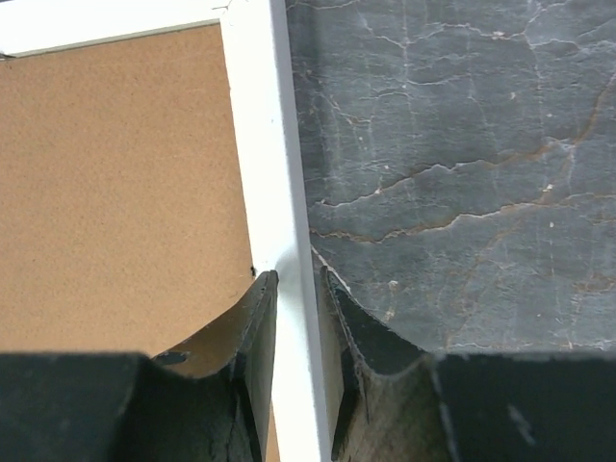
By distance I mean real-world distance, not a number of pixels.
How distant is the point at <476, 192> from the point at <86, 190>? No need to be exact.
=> approx. 16 cm
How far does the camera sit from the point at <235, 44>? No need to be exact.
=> approx. 14 cm
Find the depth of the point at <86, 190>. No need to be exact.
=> approx. 17 cm
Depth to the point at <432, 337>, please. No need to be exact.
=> approx. 18 cm
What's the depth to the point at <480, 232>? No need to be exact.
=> approx. 16 cm
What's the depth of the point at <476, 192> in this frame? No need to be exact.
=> approx. 16 cm
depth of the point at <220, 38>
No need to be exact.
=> approx. 15 cm
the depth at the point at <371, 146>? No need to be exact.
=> approx. 16 cm
